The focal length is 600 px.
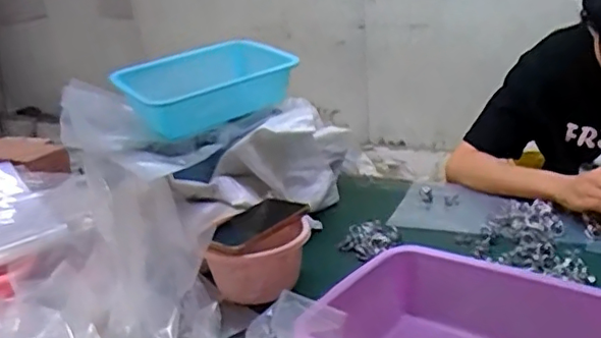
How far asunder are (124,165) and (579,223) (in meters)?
0.66

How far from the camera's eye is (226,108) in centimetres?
92.0

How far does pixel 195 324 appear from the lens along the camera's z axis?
2.089ft

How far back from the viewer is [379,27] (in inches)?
72.25

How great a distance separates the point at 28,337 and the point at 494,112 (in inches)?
32.64

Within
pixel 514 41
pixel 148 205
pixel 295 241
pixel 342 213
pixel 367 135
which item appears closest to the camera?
pixel 295 241

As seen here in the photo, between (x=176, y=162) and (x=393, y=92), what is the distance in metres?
1.24

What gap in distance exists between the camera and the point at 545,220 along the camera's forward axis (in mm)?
880

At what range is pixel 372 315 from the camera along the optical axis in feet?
2.19

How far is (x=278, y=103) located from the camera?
3.154 feet

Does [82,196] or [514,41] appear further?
[514,41]

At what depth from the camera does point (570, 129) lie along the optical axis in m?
1.05

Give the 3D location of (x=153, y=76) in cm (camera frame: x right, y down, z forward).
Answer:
(-22.7, -14.2, 92.5)

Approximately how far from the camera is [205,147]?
0.84 m

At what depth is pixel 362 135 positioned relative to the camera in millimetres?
2066

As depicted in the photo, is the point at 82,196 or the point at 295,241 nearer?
the point at 295,241

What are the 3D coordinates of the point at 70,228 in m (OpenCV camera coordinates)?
(-0.298, 0.077, 0.778)

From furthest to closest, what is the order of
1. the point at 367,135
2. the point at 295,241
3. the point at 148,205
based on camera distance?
the point at 367,135, the point at 148,205, the point at 295,241

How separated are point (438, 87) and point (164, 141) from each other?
3.999ft

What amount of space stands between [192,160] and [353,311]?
32.6cm

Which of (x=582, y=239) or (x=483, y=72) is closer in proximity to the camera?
(x=582, y=239)

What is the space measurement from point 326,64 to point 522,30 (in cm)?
59.7

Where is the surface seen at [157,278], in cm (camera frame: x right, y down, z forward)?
(-17.3, 13.2, 72.5)
